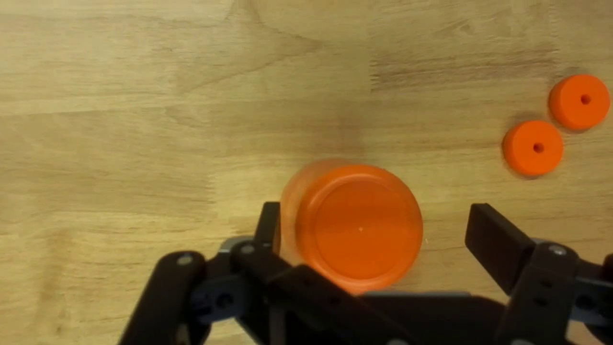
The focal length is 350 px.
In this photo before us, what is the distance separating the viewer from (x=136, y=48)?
0.764 ft

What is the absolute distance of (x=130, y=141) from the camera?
0.23 metres

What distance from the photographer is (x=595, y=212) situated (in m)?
0.24

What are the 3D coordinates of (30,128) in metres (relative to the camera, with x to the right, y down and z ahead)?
(-0.179, -0.030, 0.228)

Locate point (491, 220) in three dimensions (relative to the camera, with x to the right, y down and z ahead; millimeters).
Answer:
(73, 18, 141)

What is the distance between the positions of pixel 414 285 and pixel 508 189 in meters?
0.09

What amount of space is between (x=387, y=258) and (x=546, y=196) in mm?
161

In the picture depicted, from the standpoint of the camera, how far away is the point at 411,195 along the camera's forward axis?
156 mm

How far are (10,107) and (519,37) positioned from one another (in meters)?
0.34

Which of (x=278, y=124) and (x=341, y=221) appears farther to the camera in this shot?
(x=278, y=124)

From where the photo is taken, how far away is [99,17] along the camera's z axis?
0.762ft

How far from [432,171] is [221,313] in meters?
0.18

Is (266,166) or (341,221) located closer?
(341,221)

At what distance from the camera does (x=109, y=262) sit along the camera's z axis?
0.23 meters

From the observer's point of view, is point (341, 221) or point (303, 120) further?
point (303, 120)

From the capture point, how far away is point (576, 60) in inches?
9.78

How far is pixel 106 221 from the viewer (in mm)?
228

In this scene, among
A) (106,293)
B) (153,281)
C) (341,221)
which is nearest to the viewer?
(153,281)

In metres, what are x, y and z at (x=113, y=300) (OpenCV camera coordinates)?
(-0.125, 0.081, 0.226)

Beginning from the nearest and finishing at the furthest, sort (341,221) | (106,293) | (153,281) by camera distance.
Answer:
(153,281), (341,221), (106,293)

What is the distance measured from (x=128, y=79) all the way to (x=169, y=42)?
37mm

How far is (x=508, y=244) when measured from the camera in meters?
0.13

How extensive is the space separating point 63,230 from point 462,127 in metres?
0.27
